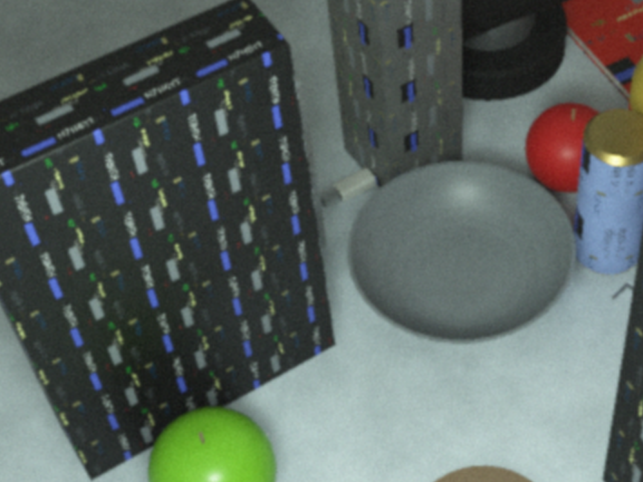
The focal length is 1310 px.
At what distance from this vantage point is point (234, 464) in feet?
2.73

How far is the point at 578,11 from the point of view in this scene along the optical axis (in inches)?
44.93

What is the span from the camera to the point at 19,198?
700 millimetres

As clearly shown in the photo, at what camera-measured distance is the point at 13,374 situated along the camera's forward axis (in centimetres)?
97.5

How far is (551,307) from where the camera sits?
36.23 inches

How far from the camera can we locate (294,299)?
895mm

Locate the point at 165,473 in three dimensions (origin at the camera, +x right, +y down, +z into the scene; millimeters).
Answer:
(-97, 146, 837)

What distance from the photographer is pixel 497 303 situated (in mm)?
967

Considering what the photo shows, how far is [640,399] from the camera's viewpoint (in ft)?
2.48

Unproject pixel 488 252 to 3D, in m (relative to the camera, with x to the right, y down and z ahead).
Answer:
(0.127, 0.009, 0.996)

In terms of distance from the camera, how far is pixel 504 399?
3.022 ft
